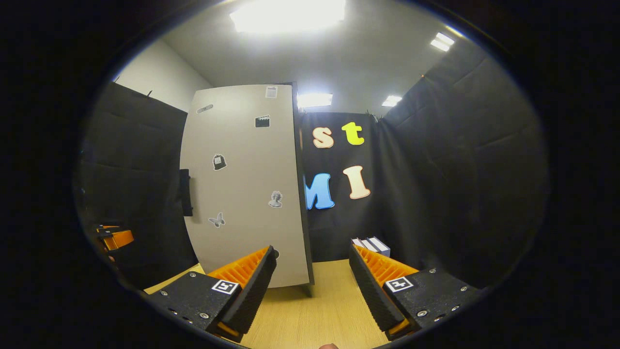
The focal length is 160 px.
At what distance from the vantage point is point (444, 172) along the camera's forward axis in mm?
613

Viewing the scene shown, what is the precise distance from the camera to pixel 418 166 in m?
0.846

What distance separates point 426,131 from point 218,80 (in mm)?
2873

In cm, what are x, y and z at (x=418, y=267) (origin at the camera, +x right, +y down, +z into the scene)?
(69.8, 65.2, 66.0)

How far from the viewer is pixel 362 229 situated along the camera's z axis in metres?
1.056

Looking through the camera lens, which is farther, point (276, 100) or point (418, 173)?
point (418, 173)

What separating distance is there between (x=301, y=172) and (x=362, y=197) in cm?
83.1

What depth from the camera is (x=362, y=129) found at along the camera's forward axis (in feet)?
4.408

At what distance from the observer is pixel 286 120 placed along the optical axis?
438 millimetres

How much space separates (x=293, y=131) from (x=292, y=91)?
0.578 feet

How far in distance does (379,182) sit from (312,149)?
62.9cm

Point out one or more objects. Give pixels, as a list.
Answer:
- door (241, 194)
- books (373, 245)

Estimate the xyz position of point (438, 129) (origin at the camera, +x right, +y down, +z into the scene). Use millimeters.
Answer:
(717, -314, 613)

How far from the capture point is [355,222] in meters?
1.074

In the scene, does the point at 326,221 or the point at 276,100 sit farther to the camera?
the point at 326,221

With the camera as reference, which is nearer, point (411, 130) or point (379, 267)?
point (379, 267)

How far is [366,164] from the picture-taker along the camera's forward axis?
1222 millimetres

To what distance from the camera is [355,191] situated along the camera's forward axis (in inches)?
45.14
